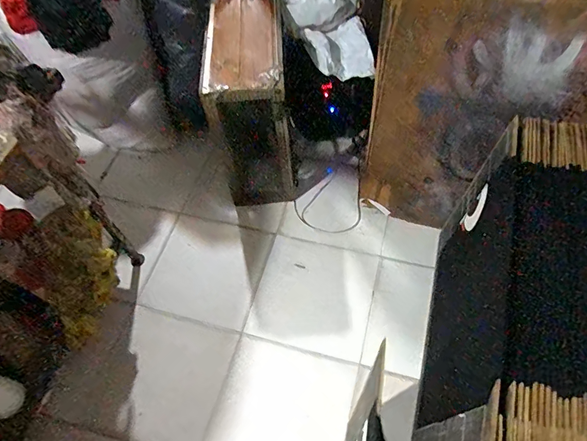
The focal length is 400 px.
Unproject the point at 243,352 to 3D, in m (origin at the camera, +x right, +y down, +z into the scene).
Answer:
(-0.164, 0.436, 1.308)

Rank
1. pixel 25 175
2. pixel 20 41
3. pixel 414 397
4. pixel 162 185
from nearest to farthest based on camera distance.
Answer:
pixel 25 175 < pixel 414 397 < pixel 20 41 < pixel 162 185

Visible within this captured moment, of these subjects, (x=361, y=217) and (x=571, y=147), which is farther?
(x=361, y=217)

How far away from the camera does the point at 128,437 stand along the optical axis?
4.115 feet

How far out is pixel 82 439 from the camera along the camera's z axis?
47.43 inches

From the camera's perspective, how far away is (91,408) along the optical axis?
122.2 centimetres

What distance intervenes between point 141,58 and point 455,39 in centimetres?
113.9

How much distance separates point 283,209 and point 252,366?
2.025 feet

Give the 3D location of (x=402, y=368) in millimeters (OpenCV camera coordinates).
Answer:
(350, 477, 1267)

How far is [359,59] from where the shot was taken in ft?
4.810

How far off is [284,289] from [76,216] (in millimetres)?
699

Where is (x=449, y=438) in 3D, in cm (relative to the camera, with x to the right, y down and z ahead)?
(32.8, 45.9, 82.4)

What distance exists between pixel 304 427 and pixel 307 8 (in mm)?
1385

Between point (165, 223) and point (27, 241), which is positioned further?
point (165, 223)

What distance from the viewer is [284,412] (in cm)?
119.9

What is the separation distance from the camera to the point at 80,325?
1263mm

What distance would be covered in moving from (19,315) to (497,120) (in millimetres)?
1594

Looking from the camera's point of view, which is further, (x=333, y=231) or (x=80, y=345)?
(x=333, y=231)

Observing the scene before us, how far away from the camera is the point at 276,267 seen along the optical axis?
1.445 m

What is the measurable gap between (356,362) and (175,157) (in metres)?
1.200

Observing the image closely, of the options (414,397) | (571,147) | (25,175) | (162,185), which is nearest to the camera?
(571,147)

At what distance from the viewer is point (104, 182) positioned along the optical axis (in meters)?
1.803

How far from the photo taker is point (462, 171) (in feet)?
4.497
